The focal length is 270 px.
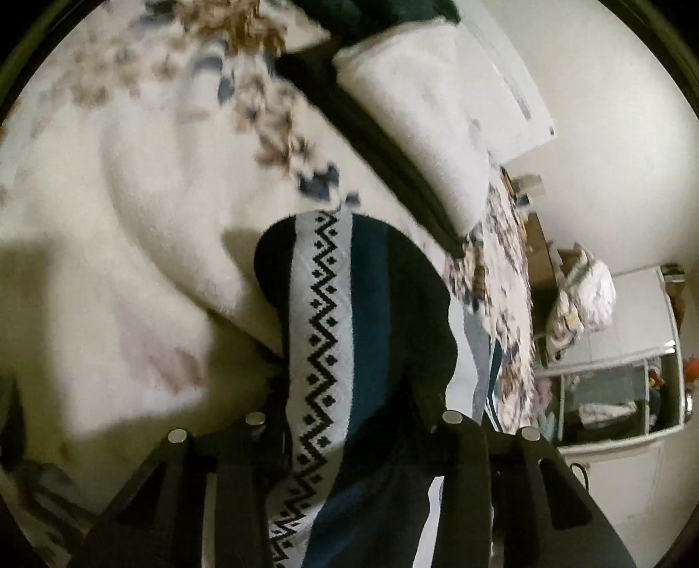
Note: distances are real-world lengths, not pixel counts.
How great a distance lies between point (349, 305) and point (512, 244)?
2.570 feet

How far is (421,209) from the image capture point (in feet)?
0.88

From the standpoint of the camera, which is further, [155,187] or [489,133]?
[489,133]

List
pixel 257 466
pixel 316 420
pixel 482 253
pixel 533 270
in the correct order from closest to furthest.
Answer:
pixel 257 466 → pixel 316 420 → pixel 482 253 → pixel 533 270

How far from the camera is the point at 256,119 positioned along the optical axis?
0.458 feet

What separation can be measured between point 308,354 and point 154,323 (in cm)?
6.5

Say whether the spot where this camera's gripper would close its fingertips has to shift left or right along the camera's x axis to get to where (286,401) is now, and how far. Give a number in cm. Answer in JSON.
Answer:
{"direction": "left", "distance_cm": 2.3}

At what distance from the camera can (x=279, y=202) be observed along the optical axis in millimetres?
144

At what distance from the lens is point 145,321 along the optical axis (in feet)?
0.27

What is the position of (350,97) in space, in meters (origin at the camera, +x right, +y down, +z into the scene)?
(0.000, -0.174, 0.188)

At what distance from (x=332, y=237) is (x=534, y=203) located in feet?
6.66

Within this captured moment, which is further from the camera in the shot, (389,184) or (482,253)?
(482,253)

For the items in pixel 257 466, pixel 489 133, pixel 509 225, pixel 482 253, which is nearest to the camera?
pixel 257 466

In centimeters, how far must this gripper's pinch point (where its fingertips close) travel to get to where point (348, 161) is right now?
16.6

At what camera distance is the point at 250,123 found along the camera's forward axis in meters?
0.14

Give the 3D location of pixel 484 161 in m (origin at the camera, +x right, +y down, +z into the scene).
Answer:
(0.182, -0.182, 0.297)

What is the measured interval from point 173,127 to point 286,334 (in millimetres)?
125

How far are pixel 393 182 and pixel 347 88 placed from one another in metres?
0.10

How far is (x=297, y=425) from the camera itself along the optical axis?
0.272 feet

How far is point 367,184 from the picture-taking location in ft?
0.71

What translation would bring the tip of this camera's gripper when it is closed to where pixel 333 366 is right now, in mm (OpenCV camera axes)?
(-5, -10, -39)

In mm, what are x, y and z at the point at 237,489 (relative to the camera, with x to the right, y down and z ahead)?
(-28, 49, 50)

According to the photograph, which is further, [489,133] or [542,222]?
[542,222]

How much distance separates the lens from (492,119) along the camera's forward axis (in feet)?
3.44

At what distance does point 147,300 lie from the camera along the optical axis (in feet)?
0.28

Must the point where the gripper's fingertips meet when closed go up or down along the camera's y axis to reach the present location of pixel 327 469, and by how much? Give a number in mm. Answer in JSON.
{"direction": "down", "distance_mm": 26}

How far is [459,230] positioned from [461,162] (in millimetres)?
84
